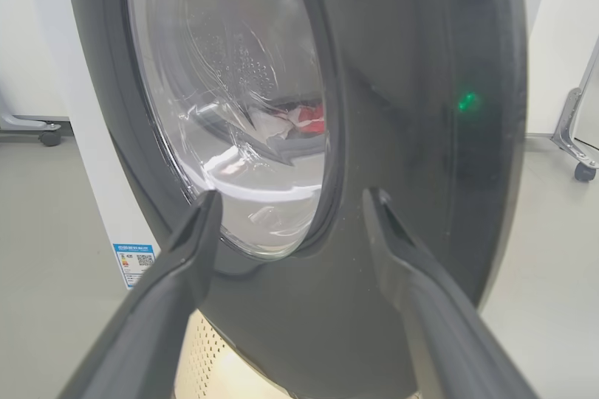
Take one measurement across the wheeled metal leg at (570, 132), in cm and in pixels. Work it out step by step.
Real size ≈ 23.4 cm
Edges: (564, 104), (582, 181)
Size in pixels = √((582 - 564)² + (181 - 104)²) = 79 px
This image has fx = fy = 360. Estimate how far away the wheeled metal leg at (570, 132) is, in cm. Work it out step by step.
Depth = focal length × real size / size in pixels = 360 × 23.4 / 79 = 106.6 cm
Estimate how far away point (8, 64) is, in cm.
105.0
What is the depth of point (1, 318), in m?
0.602
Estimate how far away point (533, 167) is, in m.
1.069
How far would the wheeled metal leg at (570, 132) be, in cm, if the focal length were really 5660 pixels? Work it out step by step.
Depth = focal length × real size / size in pixels = 5660 × 23.4 / 79 = 1676.5 cm
